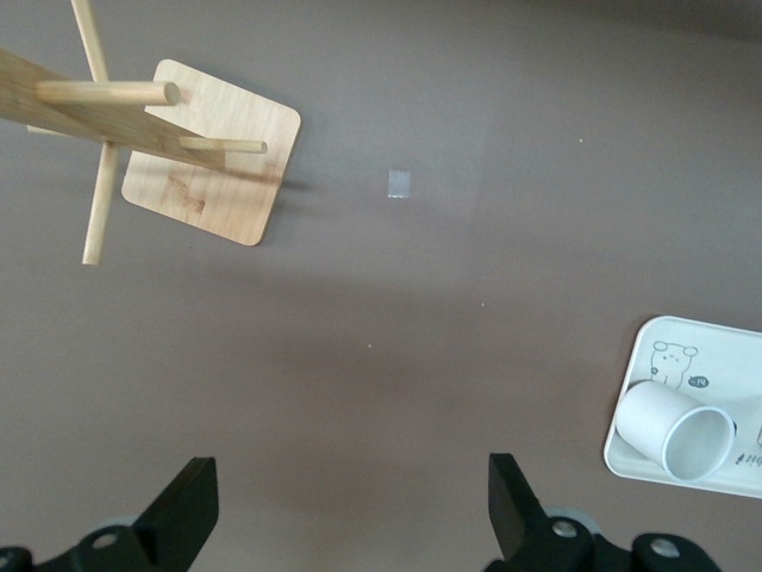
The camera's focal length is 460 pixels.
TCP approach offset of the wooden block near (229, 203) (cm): 37
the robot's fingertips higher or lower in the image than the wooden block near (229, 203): lower
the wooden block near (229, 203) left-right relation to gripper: left
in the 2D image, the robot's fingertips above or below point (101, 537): above
